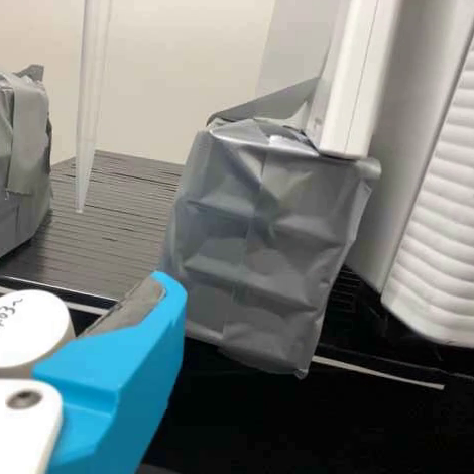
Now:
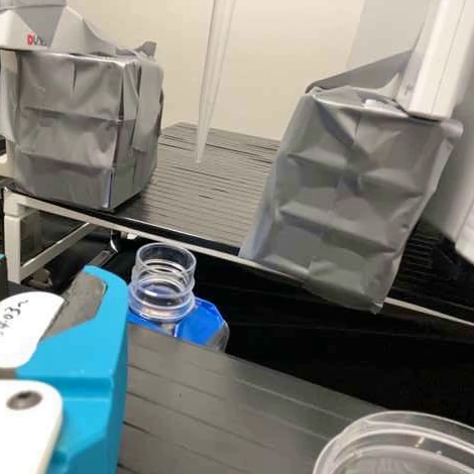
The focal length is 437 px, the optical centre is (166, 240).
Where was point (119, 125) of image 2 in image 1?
out of view
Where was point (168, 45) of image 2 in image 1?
[75, 69]
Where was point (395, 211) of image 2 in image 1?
[313, 264]
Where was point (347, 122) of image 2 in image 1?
[251, 162]
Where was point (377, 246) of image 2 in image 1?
[296, 305]
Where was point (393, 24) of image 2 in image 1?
[298, 50]
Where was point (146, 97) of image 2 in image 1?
[24, 128]
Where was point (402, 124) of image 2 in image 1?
[314, 164]
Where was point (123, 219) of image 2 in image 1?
[2, 278]
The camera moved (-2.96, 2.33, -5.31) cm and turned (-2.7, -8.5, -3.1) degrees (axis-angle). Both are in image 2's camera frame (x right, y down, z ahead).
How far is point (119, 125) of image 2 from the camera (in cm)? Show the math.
Match in image 1: out of view, so can't triangulate
Depth by eye ≈ 32.1 cm
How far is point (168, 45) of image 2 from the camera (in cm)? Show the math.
Match in image 1: (75, 69)
Lens distortion: small
Corrected for the turn = (75, 69) rotated by (2.7, 8.5, 3.1) degrees = (150, 45)
Disparity in x = 150 - 168 = -18 px
Pixels from centre = 150 - 166 = -16 px
Depth = (focal length * move right - pixels from centre * move ahead) / disparity = (437 * (-2.96) - (-16) * (-5.31)) / (-18) = (-1293.52 - 84.96) / (-18) = -1378.48 / (-18) = 76.6 cm
